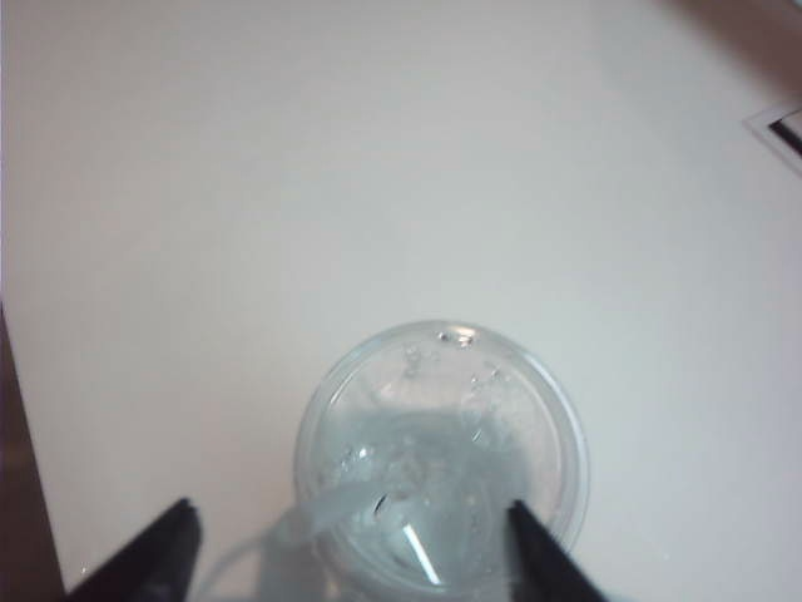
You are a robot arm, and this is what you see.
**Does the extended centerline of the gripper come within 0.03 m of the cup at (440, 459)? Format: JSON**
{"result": false}

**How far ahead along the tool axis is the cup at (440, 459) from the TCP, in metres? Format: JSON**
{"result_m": 0.064}

